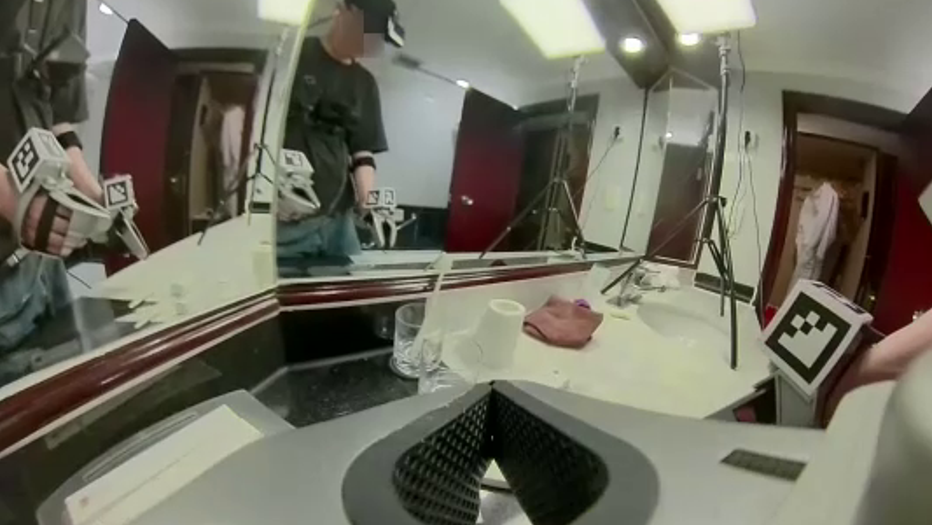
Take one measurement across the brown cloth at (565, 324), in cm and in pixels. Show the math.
Real size ~ 14.2 cm
Edges: (535, 311), (591, 336)
Size in pixels = sqrt((591 - 535)**2 + (336 - 311)**2) = 61 px
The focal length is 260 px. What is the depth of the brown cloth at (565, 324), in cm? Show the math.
Depth = focal length * real size / size in pixels = 260 * 14.2 / 61 = 60.5 cm
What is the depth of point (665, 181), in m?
1.327
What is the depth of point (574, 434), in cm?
6.5
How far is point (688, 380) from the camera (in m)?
0.426
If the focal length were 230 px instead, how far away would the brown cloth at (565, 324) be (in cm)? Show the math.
Depth = focal length * real size / size in pixels = 230 * 14.2 / 61 = 53.5 cm
